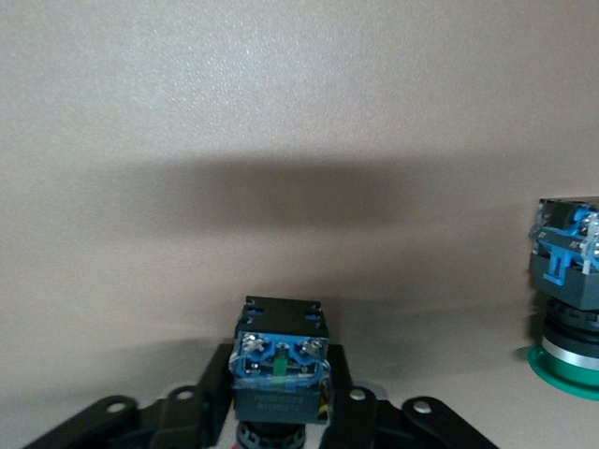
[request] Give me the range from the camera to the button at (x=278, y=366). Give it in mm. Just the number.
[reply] 125
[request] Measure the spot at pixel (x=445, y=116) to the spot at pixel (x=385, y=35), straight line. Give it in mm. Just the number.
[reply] 38
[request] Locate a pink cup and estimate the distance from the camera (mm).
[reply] pink cup not found
